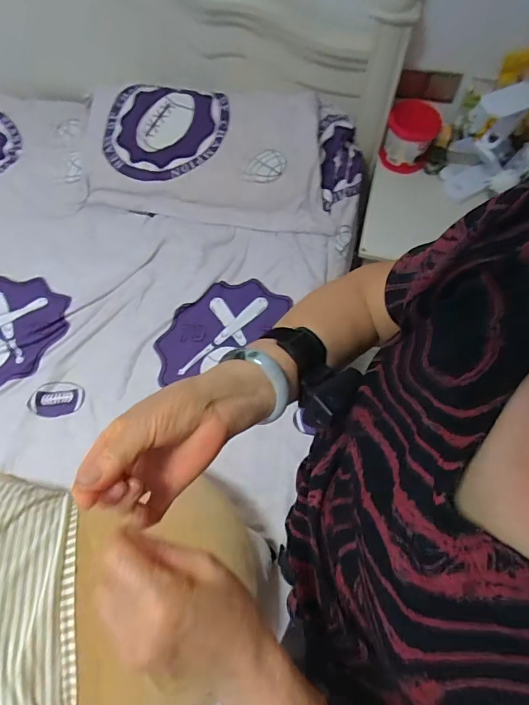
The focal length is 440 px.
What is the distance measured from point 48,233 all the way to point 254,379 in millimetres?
1077

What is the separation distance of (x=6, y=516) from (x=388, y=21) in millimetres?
1319

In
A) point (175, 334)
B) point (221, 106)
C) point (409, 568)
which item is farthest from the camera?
point (221, 106)

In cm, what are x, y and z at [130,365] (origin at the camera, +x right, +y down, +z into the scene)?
(-31.3, 3.1, 103.6)

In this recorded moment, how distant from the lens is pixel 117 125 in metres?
1.187

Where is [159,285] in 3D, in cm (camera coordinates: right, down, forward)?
(-26.1, -16.7, 109.6)

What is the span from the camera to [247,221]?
45.27 inches

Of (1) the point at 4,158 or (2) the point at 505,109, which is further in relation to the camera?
(1) the point at 4,158

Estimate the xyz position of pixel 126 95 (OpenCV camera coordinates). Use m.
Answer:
(-0.378, -0.706, 1.215)

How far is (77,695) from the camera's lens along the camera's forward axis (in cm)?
62.4

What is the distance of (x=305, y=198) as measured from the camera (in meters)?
1.094

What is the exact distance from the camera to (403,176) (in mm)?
1278

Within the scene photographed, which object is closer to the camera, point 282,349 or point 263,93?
point 282,349

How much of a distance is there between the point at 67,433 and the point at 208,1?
105.1 cm

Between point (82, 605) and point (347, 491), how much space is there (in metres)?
0.503

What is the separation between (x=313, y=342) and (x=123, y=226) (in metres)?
0.943

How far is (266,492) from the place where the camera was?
35.39 inches

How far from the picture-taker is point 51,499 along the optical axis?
2.574 ft

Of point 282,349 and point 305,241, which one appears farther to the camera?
point 305,241

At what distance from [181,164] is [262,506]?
86.3 cm

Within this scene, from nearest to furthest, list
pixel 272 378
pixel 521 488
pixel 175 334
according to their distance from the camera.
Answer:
pixel 521 488 < pixel 272 378 < pixel 175 334

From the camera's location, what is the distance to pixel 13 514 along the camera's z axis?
2.399ft

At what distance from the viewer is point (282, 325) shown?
0.414 m
